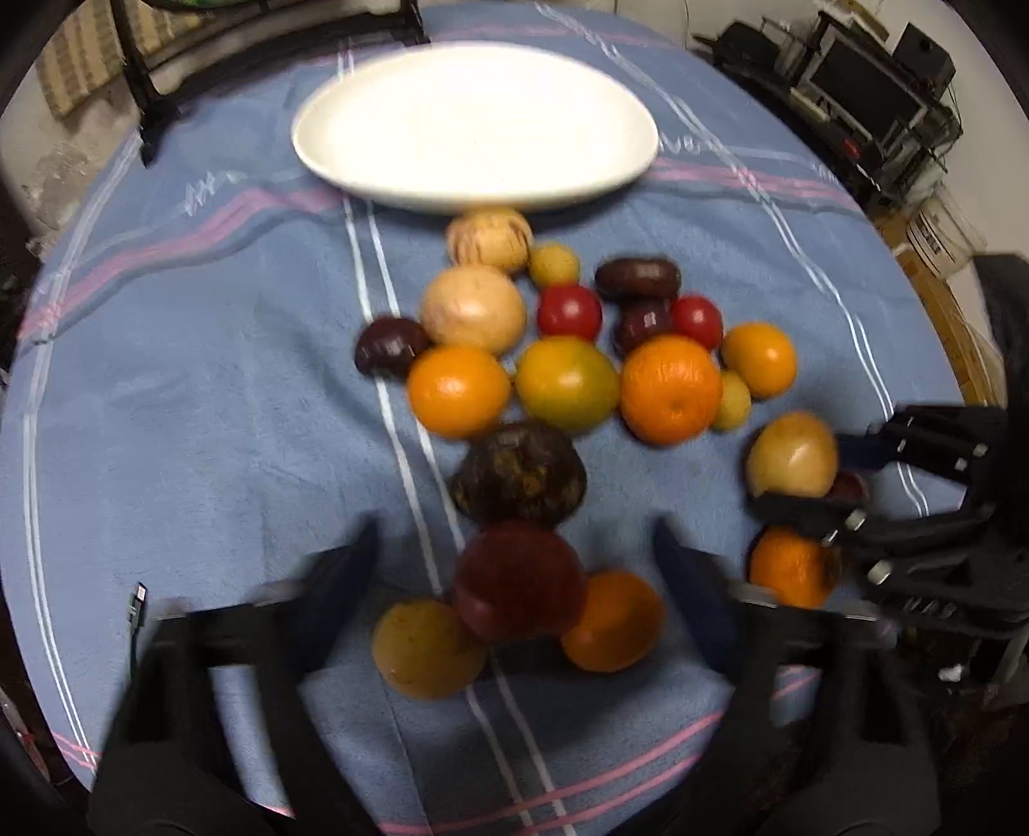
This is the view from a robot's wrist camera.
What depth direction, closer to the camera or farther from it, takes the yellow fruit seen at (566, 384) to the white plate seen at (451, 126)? farther
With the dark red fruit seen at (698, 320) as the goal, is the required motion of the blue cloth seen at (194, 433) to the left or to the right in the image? right
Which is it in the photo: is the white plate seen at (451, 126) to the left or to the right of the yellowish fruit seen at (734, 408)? left
